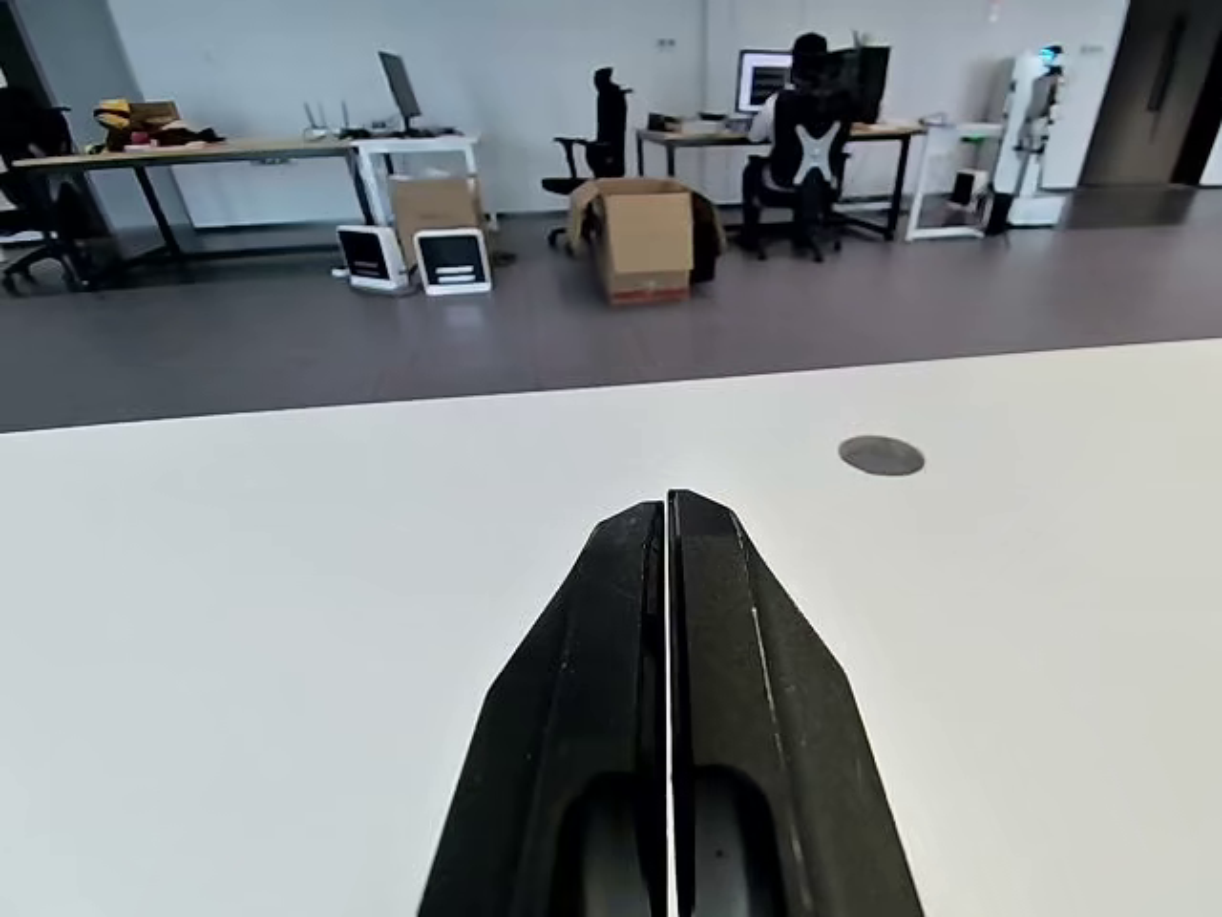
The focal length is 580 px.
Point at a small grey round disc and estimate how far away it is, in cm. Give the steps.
Location: (879, 457)
Edges: (839, 456), (923, 456)
Size in the image = 923 - 839 = 84 px
Real size ~ 5.5 cm
Depth = focal length * real size / size in the image = 580 * 5.5 / 84 = 38.0 cm
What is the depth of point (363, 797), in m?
0.21
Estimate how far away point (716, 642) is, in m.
0.06
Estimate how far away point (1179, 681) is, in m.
0.24
